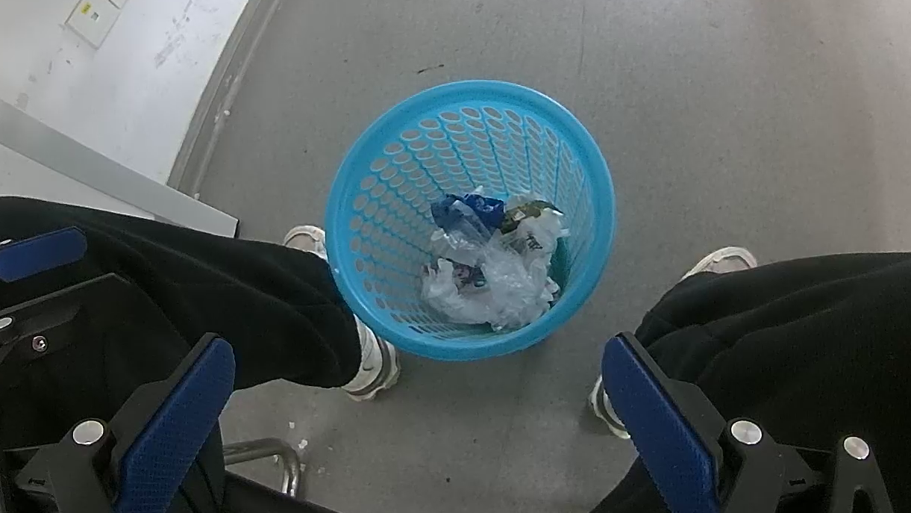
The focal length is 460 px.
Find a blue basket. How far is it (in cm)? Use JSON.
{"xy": [501, 138], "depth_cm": 49.7}
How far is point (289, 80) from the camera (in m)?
0.876
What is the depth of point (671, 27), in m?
0.642
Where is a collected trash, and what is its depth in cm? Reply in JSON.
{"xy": [493, 249], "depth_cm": 53.8}
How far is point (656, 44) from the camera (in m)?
0.643
